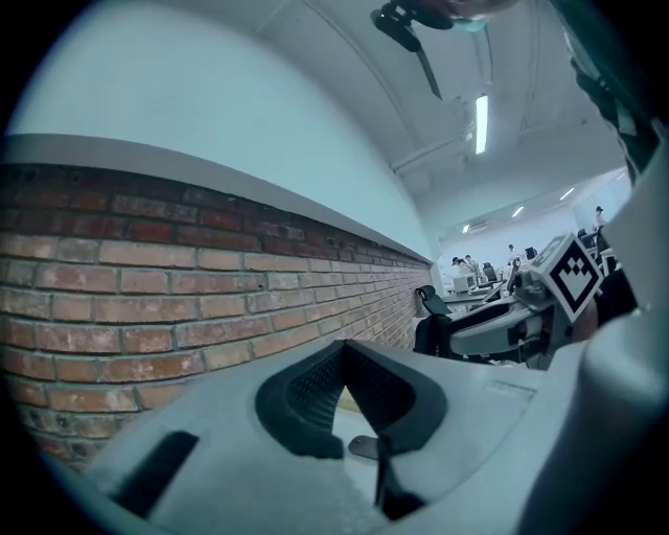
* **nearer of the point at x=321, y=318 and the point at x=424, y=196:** point at x=321, y=318
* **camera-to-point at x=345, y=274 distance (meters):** 0.74
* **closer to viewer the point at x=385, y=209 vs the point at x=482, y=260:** point at x=385, y=209
